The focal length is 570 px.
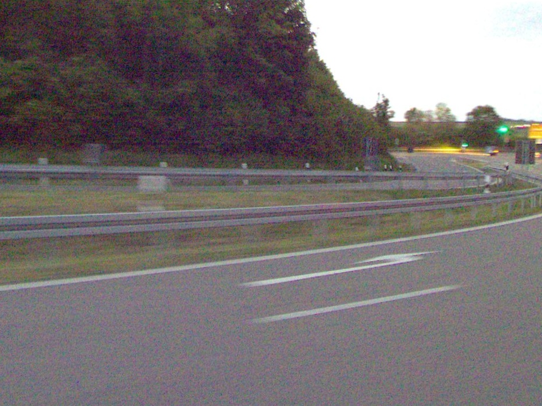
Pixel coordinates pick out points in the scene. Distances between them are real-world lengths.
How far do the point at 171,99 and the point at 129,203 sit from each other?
16601 mm

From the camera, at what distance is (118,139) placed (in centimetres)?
2733

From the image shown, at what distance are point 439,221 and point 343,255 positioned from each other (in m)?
8.33

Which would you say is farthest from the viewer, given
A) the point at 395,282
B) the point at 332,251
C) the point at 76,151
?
the point at 76,151

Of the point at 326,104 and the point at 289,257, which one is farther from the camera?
the point at 326,104

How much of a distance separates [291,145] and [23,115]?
688 inches

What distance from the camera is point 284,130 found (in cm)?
3561

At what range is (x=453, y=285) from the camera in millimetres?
7828

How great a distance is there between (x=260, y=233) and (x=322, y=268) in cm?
422

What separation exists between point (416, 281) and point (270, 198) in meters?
7.68

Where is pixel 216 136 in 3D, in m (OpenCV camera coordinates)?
(-2.99, -3.45, 30.53)

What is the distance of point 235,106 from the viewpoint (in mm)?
32269

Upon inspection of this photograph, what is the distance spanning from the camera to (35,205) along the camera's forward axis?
36.5 feet

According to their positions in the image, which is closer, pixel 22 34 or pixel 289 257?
pixel 289 257

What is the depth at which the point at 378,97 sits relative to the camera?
79181mm

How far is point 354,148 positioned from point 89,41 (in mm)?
27722

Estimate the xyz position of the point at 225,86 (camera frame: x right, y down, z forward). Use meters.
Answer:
(-2.73, -6.66, 33.37)

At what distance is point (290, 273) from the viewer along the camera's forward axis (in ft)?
27.7

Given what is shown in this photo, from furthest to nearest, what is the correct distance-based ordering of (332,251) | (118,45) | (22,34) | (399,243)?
(118,45) → (22,34) → (399,243) → (332,251)

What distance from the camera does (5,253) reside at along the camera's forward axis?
31.1 ft

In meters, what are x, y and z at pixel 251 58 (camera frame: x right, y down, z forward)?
(-1.28, -8.92, 36.01)

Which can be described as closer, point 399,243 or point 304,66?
point 399,243

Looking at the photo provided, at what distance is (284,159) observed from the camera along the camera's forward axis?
3600 centimetres
